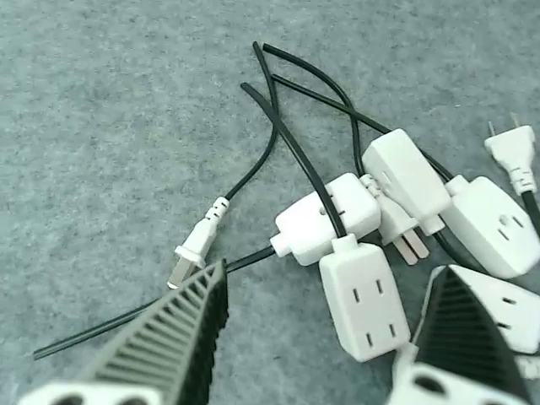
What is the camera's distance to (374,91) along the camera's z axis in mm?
215

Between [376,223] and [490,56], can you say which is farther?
[490,56]

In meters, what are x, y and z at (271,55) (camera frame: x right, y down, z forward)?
(0.002, -0.088, 0.224)

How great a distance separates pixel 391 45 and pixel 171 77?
129 millimetres

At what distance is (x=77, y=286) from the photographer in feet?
0.647

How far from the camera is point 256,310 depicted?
0.625 feet

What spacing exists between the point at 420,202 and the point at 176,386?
134 mm

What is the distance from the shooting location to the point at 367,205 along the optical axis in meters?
0.175

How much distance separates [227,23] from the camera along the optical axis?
23.0 centimetres

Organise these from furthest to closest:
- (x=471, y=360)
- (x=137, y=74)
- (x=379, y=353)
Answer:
(x=137, y=74)
(x=379, y=353)
(x=471, y=360)

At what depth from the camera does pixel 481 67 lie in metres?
0.214

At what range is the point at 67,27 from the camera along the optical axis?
235 millimetres

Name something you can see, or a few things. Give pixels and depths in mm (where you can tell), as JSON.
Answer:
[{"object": "small white plug", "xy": [513, 149], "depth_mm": 191}, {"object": "loose two-prong plug", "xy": [195, 246], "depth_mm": 180}, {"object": "white outlet socket", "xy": [364, 304], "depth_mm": 158}, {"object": "grey carpet", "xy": [102, 109], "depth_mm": 220}, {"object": "black cord", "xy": [257, 166]}]

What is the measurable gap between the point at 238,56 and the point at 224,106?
33 mm

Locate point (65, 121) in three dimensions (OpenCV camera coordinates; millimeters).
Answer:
(-116, -48, 219)

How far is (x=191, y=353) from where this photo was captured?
0.085m

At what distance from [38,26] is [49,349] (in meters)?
0.192

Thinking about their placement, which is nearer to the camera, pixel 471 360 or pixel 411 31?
pixel 471 360
